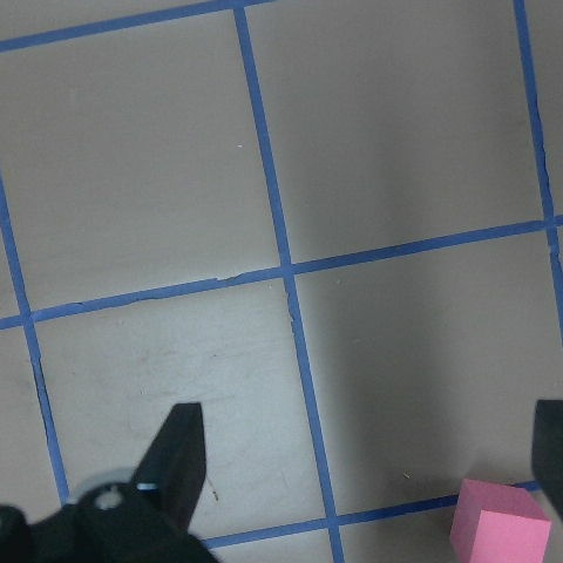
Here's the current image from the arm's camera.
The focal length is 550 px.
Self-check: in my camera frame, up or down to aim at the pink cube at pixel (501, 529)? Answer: Looks like down.
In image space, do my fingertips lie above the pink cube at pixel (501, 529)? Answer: Yes.
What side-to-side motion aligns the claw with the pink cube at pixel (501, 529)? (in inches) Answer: Approximately 4.9 inches right.
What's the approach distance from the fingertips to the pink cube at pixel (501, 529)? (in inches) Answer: The pink cube at pixel (501, 529) is 9.9 inches ahead.
